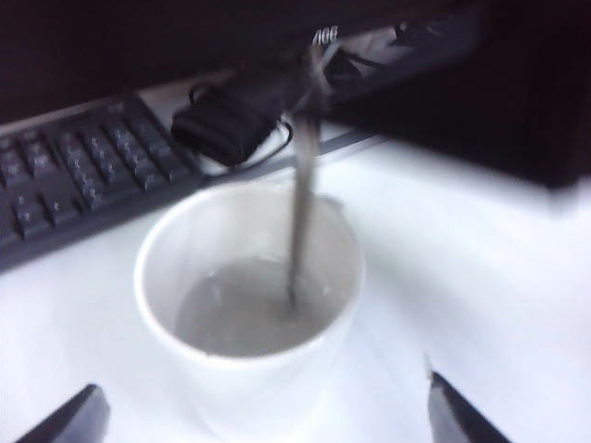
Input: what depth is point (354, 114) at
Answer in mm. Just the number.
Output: 125
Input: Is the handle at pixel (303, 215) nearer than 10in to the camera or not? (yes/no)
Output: Yes
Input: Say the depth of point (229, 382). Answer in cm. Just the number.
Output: 14
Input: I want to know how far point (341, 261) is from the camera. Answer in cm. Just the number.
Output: 18
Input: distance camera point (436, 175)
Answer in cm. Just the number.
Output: 38
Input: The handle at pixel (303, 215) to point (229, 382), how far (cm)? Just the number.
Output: 7
